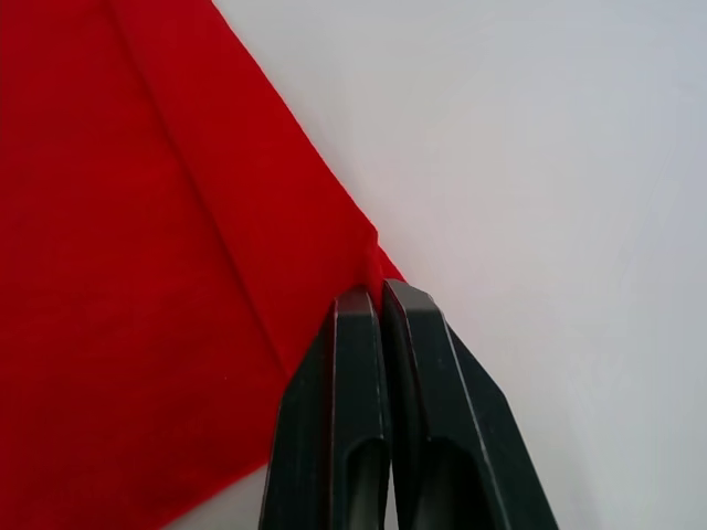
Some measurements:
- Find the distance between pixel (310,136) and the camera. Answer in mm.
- 138mm
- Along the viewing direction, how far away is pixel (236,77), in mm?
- 146mm
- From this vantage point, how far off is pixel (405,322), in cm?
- 7cm
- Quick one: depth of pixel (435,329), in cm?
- 7cm
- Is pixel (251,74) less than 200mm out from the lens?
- yes
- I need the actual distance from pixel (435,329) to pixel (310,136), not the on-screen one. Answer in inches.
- 4in
